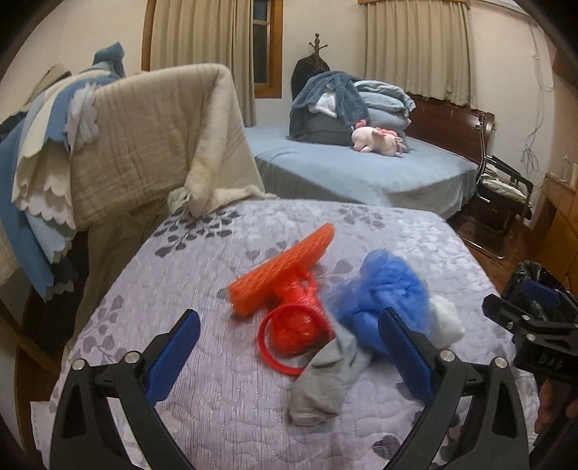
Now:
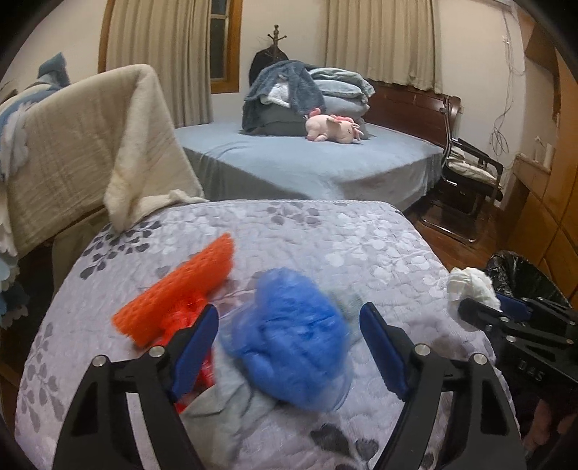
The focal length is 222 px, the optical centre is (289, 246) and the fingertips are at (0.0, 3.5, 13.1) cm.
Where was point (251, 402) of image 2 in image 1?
[356, 356]
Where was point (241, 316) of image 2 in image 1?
[351, 285]
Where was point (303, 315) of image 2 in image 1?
[402, 282]
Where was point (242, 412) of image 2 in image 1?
[350, 365]
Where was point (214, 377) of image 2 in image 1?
[334, 332]
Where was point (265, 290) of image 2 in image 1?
[370, 265]
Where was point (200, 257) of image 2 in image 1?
[312, 239]
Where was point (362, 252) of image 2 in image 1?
[420, 252]
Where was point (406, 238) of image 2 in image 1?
[451, 243]
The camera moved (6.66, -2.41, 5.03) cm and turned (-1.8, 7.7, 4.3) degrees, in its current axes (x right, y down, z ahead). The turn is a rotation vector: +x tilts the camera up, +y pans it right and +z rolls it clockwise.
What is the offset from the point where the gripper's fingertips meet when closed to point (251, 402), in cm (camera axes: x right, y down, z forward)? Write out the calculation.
Same point in image 1: (356, 356)
Lens distortion: too large to triangulate
Depth ≈ 12.6 cm
Right of the camera ≈ -2.7 cm
Down from the camera ≈ 10.9 cm
Offset = (right, down, depth) - fingertips = (-2.7, 10.9, 12.6) - (0.0, 3.5, 13.1) = (-2.7, 7.4, -0.5) cm
Between the fingers? no
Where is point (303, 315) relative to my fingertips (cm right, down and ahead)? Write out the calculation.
Same point in image 1: (402, 282)
Lens distortion: too large to triangulate
Depth ≈ 13.1 cm
Right of the camera = (x - centre x) * depth / focal length = (303 - 289) * 13.1 / 222 = 0.8 cm
Down from the camera = (y - centre y) * depth / focal length = (315 - 246) * 13.1 / 222 = 4.1 cm
Offset = (right, down, depth) - fingertips = (0.8, 4.1, 13.1) - (0.0, 3.5, 13.1) = (0.8, 0.6, 0.0) cm
Between the fingers? yes
